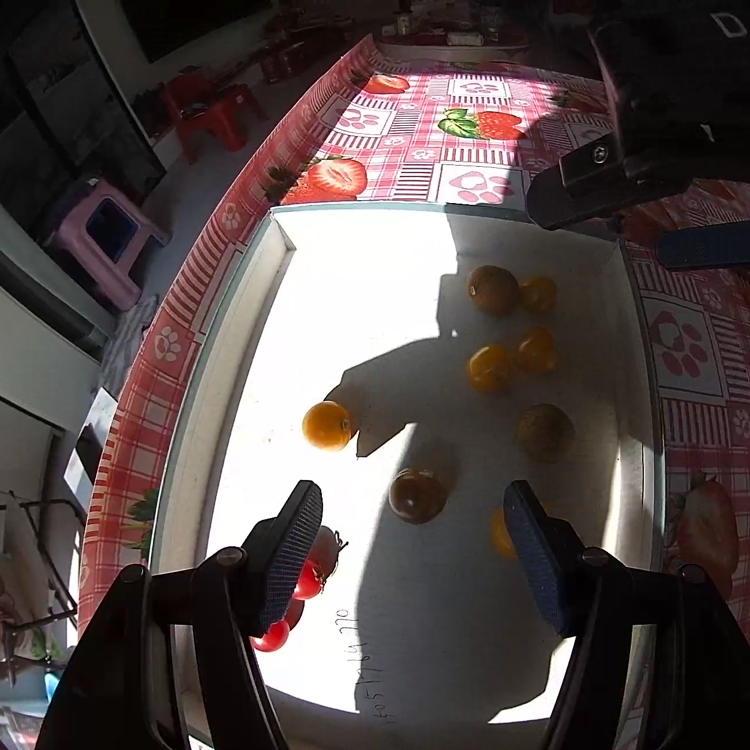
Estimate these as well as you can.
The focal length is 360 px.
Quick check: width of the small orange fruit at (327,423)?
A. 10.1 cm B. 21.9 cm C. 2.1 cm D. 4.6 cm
C. 2.1 cm
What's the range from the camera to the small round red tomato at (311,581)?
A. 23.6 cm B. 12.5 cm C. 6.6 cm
B. 12.5 cm
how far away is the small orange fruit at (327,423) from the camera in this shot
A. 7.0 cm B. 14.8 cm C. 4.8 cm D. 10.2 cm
B. 14.8 cm
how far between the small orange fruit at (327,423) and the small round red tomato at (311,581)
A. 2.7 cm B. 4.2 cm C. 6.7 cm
C. 6.7 cm
